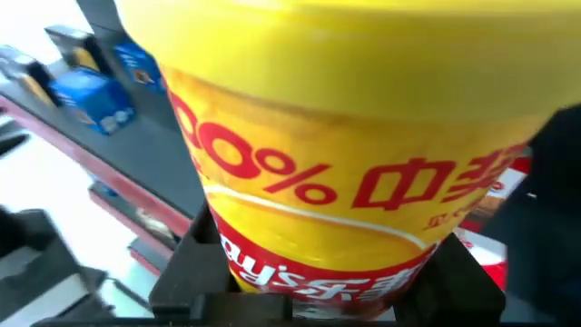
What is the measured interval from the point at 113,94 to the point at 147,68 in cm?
12.4

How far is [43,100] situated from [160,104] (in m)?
0.30

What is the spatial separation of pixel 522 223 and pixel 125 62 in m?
0.85

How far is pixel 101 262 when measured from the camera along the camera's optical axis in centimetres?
152.1

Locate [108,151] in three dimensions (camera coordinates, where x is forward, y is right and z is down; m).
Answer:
(0.600, -0.369, -0.024)

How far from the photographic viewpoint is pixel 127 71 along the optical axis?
775mm

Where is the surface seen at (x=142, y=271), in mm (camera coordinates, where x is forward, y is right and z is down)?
(1478, -736, 543)

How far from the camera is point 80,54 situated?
0.73 m

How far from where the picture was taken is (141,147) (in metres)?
0.60

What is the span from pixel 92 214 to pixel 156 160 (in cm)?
141.4

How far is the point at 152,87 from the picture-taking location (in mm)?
727

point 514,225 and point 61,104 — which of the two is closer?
point 514,225

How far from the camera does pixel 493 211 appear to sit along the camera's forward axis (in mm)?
368

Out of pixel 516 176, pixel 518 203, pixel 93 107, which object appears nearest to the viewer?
pixel 516 176

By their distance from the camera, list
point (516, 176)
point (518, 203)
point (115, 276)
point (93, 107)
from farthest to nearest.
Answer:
point (115, 276)
point (93, 107)
point (518, 203)
point (516, 176)

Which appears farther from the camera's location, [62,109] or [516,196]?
[62,109]

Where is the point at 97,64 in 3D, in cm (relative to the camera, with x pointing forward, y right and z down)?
(72.5, -47.4, -24.4)

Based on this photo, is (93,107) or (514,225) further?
(93,107)

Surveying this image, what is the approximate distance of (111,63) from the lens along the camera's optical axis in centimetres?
78.8

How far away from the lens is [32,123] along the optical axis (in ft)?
2.28

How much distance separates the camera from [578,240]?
390 mm

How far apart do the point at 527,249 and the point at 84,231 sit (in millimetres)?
1920

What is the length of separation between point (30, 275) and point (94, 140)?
0.27 meters
